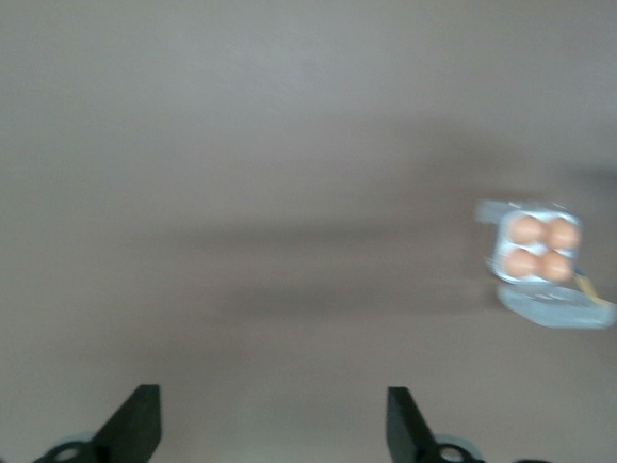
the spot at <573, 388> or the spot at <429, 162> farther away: the spot at <573, 388>
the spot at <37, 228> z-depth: 52.8 cm
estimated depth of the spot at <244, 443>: 62.5 cm
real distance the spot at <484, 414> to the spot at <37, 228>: 71.0 cm
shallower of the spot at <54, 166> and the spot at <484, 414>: the spot at <54, 166>
